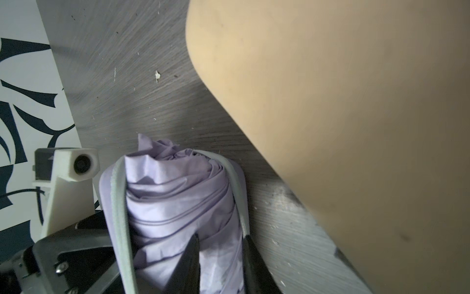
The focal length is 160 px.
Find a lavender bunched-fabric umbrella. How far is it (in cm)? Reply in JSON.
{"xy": [180, 202], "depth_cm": 8.6}
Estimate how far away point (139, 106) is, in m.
0.21
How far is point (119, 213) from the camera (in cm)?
8.3
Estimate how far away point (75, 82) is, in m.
0.41
